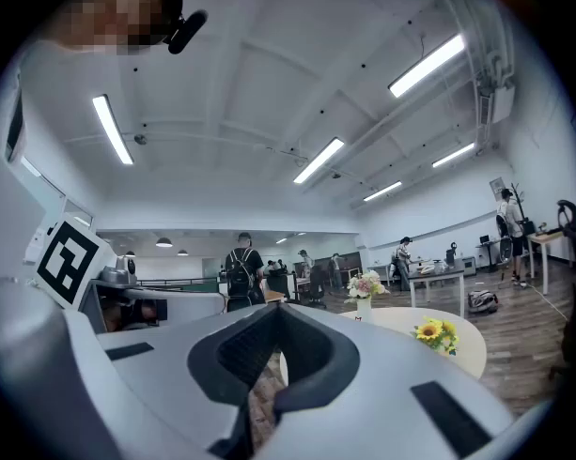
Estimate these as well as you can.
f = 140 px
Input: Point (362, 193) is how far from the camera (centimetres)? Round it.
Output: 413 centimetres
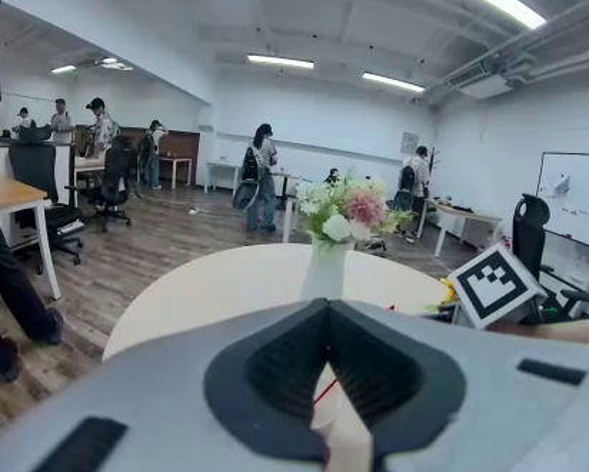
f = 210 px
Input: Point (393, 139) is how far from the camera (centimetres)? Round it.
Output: 416 centimetres
